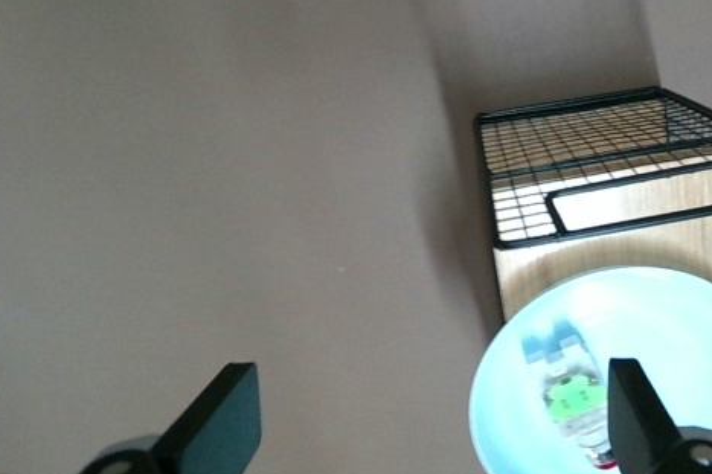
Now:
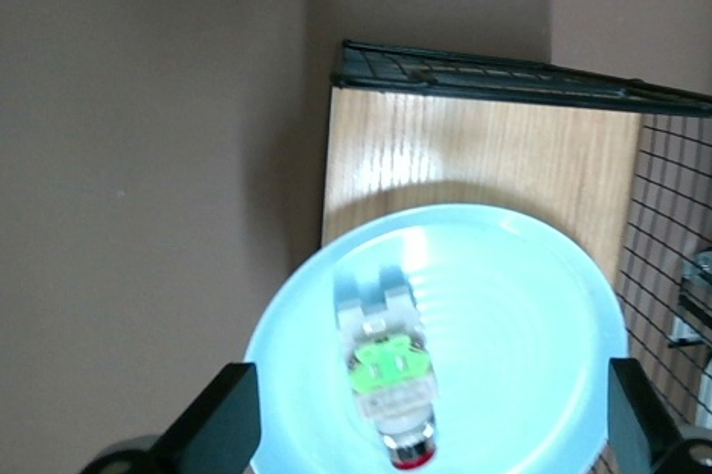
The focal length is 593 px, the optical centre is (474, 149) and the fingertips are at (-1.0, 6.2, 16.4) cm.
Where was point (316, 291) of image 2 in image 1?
[509, 351]
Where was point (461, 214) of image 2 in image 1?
[607, 275]
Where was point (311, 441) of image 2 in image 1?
[531, 453]
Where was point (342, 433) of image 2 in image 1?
[551, 446]
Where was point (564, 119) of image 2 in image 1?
[677, 177]
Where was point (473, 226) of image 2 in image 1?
[620, 277]
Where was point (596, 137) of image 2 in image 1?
[708, 185]
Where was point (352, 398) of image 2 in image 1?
[553, 424]
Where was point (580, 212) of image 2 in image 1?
[706, 247]
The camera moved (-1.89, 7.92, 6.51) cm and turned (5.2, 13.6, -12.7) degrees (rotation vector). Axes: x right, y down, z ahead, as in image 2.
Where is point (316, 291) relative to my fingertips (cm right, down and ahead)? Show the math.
Match in image 1: (509, 351)
Lens distortion: small
Corrected for the turn = (509, 351) rotated by (-5.2, -13.6, 12.7) degrees = (312, 405)
Parallax in y = 405 - 291 = 114 px
Pixels from centre = 405 - 149 = 256 px
Depth = (focal length * move down - pixels from centre * move ahead) / parallax = (593 * 7.92 - 256 * 6.51) / 114 = (4696.56 - 1666.56) / 114 = 3030 / 114 = 26.6 cm
Right of the camera = (x - centre x) * depth / focal length = (316 - 474) * 26.6 / 593 = -7.1 cm
Down from the camera = (y - centre y) * depth / focal length = (291 - 149) * 26.6 / 593 = 6.4 cm
From the fingertips = (right, down, depth) - fingertips = (-7.1, 6.4, 26.6) - (-1.0, 6.2, 16.4) = (-6.1, 0.2, 10.2) cm
Between the fingers? no
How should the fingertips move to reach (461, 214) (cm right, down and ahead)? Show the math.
Match in image 1: (607, 275)
Lens distortion: small
Corrected for the turn = (607, 275) rotated by (-5.2, -13.6, 12.7) degrees = (430, 340)
Parallax in y = 340 - 214 = 126 px
Pixels from centre = 340 - 149 = 191 px
Depth = (focal length * move down - pixels from centre * move ahead) / parallax = (593 * 7.92 - 191 * 6.51) / 126 = (4696.56 - 1243.41) / 126 = 3453.15 / 126 = 27.4 cm
Right of the camera = (x - centre x) * depth / focal length = (461 - 474) * 27.4 / 593 = -0.6 cm
Down from the camera = (y - centre y) * depth / focal length = (214 - 149) * 27.4 / 593 = 3.0 cm
From the fingertips = (right, down, depth) - fingertips = (-0.6, 3.0, 27.4) - (-1.0, 6.2, 16.4) = (0.4, -3.2, 11.0) cm
Between the fingers? no
